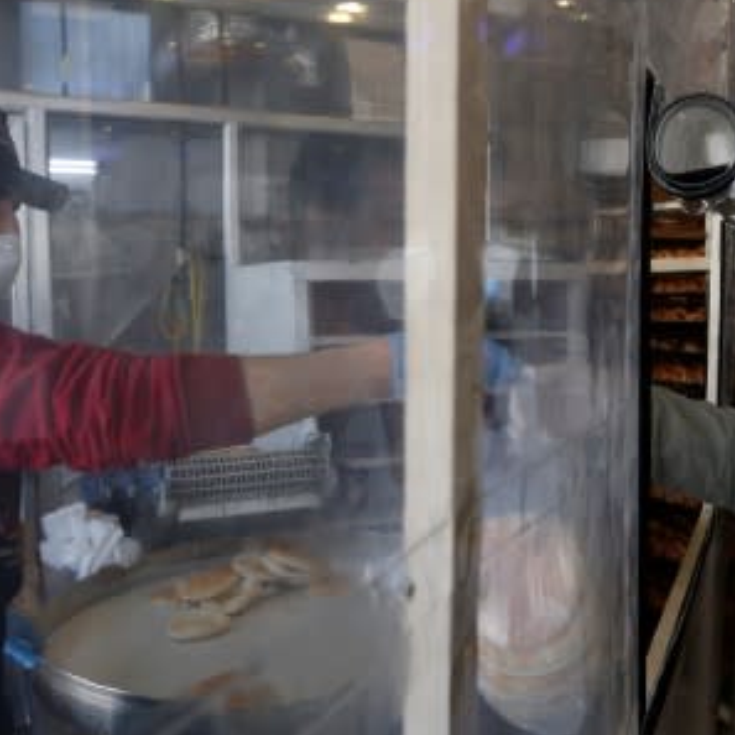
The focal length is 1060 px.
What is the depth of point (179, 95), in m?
1.473
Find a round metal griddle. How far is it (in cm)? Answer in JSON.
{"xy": [219, 671], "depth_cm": 166.7}
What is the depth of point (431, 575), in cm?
202.9
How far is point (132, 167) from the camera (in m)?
1.419
